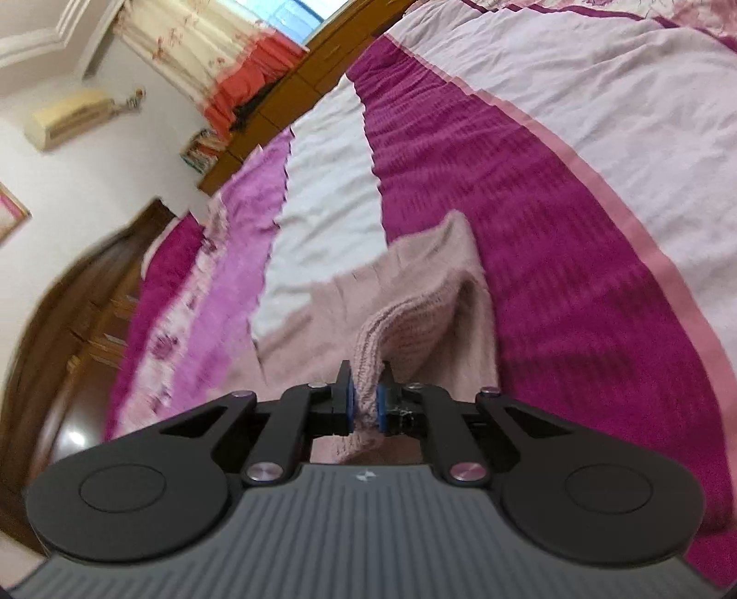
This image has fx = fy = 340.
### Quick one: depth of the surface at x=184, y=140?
Around 2504 mm.

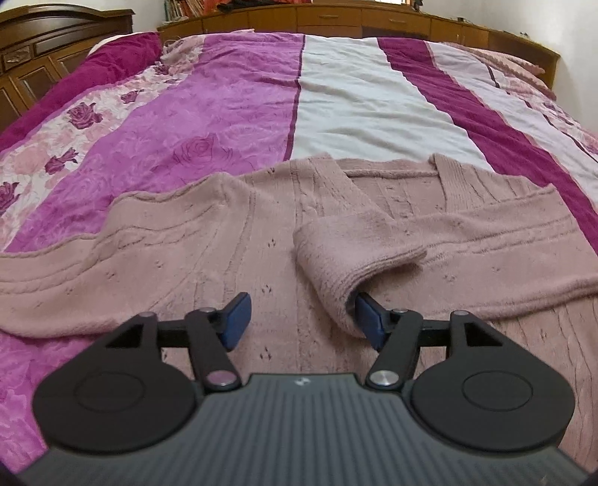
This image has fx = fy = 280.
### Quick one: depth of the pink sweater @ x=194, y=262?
Around 219 mm.

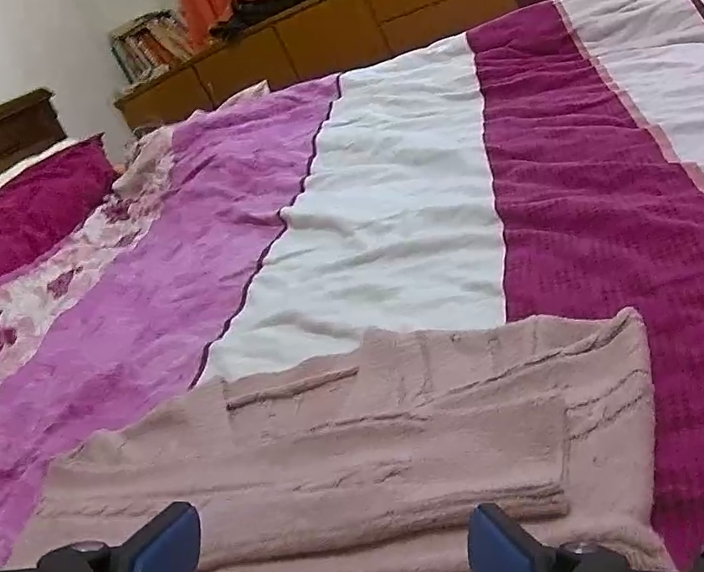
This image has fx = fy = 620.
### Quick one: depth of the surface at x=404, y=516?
Around 289 mm.

